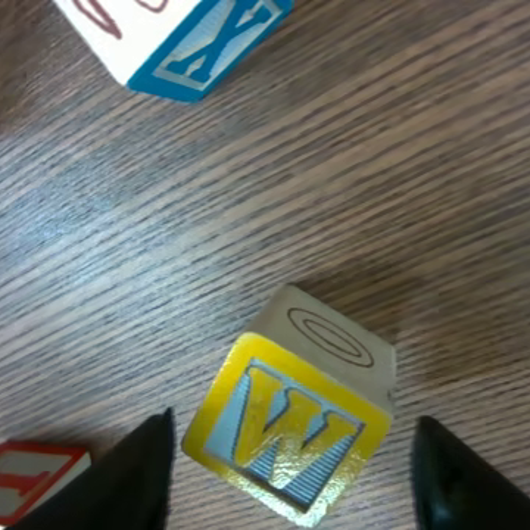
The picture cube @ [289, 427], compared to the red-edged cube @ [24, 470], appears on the right side in the image.
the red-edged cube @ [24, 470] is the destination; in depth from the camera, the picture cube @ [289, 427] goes farther
